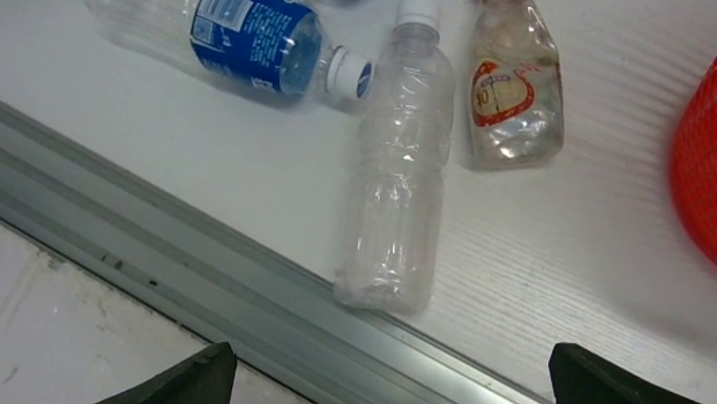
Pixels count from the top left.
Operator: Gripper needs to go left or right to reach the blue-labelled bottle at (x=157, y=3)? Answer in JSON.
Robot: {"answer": "left"}
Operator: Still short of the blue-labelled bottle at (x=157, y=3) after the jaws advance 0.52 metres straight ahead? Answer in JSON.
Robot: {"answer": false}
